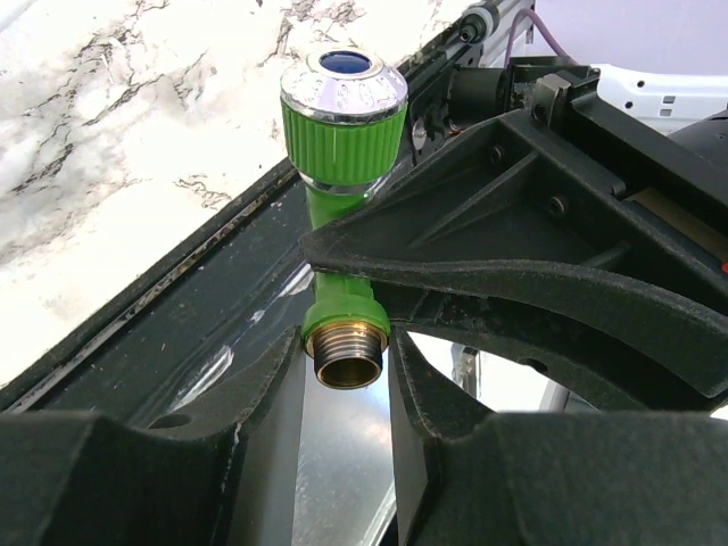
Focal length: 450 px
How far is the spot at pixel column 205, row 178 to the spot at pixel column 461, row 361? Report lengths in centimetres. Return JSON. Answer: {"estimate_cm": 63}
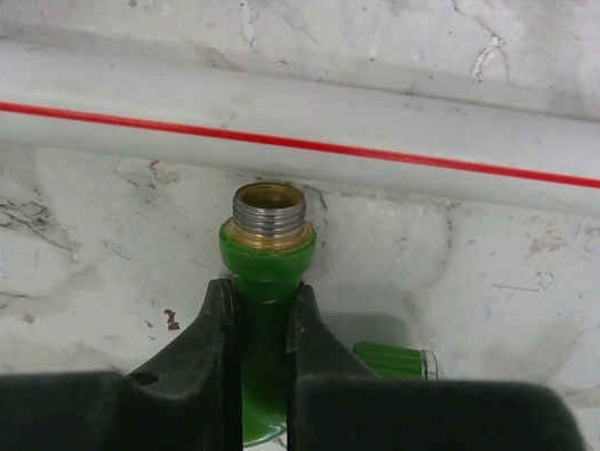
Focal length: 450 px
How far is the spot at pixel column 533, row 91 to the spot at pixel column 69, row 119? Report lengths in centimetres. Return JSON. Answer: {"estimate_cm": 12}
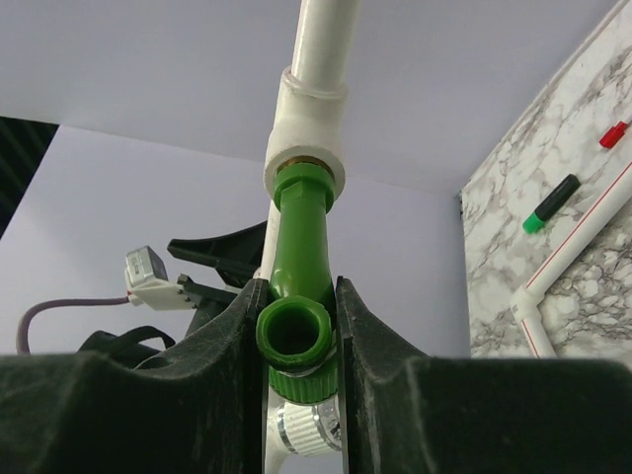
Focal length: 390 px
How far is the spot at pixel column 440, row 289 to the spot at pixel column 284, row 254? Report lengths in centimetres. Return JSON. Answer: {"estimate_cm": 75}
